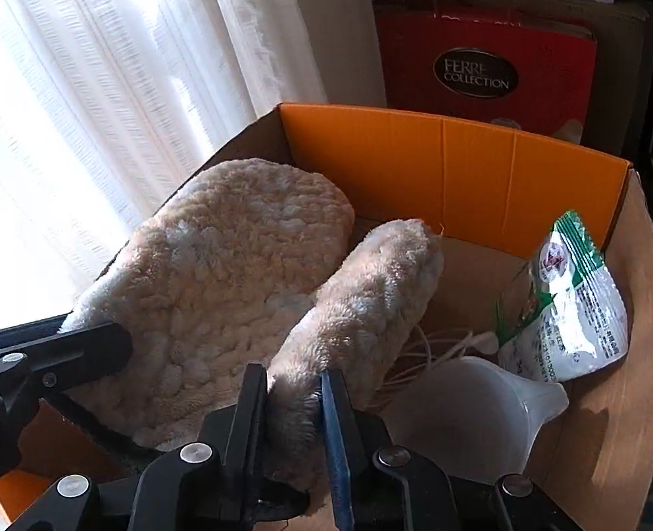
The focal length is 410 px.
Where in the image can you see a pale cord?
[433,355]

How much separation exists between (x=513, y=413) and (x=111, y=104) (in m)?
0.350

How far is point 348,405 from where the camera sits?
10.0 cm

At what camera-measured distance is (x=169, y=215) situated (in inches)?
6.91

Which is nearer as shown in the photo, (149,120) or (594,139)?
(149,120)

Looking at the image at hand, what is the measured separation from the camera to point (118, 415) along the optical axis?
0.128 m

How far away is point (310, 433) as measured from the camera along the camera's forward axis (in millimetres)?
108

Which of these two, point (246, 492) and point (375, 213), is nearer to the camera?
point (246, 492)

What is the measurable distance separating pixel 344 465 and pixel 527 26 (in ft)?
1.678

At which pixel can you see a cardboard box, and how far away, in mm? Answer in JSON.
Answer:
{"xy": [465, 164], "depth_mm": 226}

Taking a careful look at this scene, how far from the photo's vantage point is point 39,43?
231 mm

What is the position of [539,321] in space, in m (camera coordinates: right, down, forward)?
(0.108, 0.027, 0.183)

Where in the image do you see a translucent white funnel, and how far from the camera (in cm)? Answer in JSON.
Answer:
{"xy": [472, 408], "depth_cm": 14.6}

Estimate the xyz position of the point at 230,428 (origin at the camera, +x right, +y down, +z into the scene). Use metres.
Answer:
(-0.023, 0.040, 0.091)

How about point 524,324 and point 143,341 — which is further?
point 524,324

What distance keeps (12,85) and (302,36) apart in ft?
0.795

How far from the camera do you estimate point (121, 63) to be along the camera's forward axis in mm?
259

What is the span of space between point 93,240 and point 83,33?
205mm

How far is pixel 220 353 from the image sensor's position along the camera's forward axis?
162mm

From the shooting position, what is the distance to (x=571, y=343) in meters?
0.161
